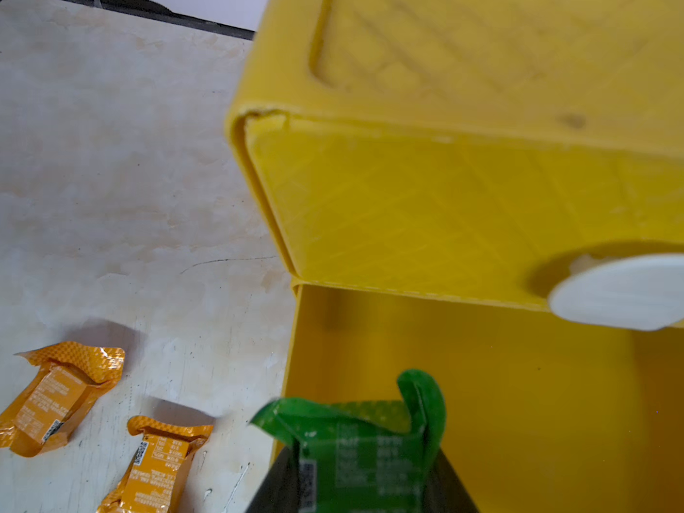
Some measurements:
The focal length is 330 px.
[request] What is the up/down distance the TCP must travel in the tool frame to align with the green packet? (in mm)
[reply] up by 19 mm
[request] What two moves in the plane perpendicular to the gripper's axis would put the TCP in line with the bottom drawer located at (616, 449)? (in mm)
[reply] right by 133 mm / down by 62 mm
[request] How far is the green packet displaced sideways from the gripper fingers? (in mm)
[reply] right by 1 mm
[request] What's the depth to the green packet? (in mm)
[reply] 77 mm
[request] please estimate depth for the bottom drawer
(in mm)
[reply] 168 mm
